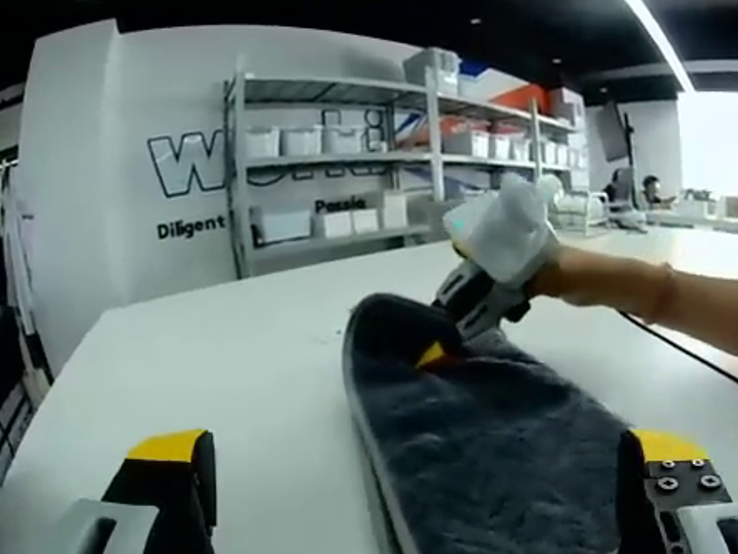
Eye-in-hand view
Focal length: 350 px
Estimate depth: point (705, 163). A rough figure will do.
336 cm
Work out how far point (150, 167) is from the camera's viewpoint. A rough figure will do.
211 cm
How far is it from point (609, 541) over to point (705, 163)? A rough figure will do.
629 cm
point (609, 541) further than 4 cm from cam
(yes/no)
Yes
